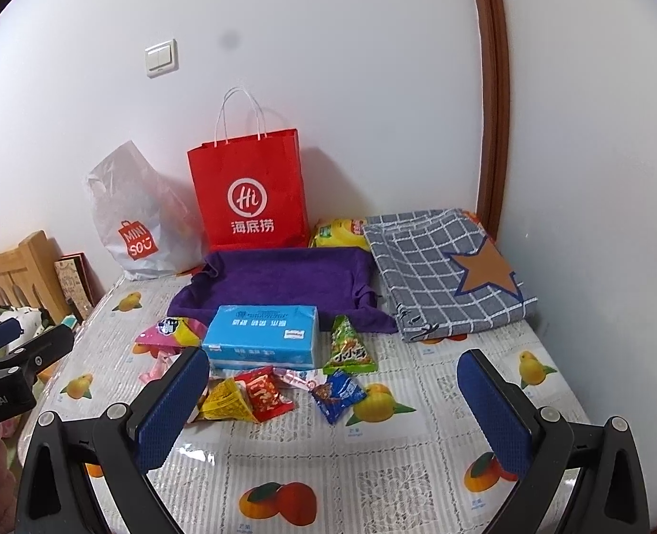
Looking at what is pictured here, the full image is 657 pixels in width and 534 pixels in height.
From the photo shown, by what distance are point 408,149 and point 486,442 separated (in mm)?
622

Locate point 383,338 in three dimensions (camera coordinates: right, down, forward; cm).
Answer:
(8.4, 11.0, 43.6)

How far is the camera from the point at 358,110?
0.60 metres

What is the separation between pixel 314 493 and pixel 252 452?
0.283ft

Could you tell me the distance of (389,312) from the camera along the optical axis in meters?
0.48

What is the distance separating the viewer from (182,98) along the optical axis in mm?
553

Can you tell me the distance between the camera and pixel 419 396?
34.1cm

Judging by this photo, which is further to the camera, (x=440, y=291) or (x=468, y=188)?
(x=468, y=188)

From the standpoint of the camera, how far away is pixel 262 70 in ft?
1.77

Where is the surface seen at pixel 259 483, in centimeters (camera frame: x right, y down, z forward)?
(-7.7, 23.8, 25.1)

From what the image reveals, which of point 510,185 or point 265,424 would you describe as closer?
point 265,424

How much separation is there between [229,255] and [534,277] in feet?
2.27

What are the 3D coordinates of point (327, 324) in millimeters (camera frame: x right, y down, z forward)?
(-1, 90, 450)

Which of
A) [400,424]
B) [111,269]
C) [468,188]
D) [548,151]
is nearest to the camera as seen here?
[400,424]

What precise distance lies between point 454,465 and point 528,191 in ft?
1.88

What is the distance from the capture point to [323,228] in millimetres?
661

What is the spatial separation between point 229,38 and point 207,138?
0.834ft

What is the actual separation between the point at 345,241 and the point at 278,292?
0.615 feet

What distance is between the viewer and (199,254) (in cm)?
64.3

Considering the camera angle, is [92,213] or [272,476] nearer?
[272,476]

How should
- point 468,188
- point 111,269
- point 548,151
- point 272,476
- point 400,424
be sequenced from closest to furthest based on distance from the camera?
1. point 272,476
2. point 400,424
3. point 548,151
4. point 468,188
5. point 111,269

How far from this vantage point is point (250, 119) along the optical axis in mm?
598

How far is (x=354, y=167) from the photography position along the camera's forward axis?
66.7 cm
